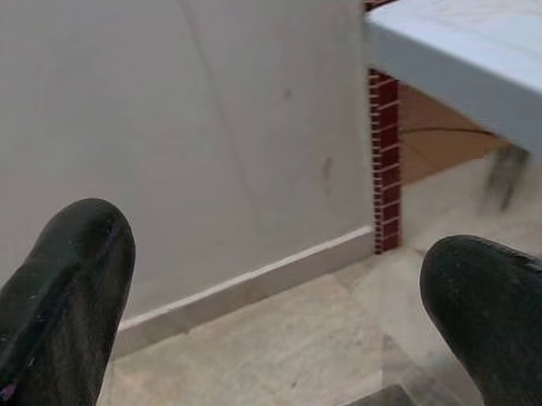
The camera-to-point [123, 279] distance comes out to 9.6 cm.
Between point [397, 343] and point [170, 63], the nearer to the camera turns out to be point [170, 63].
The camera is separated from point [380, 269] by 116.7 cm.
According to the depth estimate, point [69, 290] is 6.9 cm from the camera.
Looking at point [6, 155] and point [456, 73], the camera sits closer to point [456, 73].
